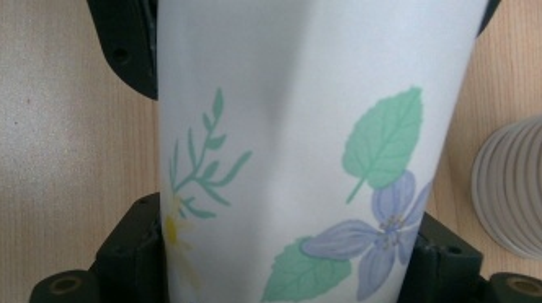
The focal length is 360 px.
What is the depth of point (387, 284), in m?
0.060
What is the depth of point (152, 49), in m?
0.065
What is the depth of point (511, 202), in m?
0.156
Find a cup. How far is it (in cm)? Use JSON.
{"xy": [309, 85], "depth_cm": 4.3}
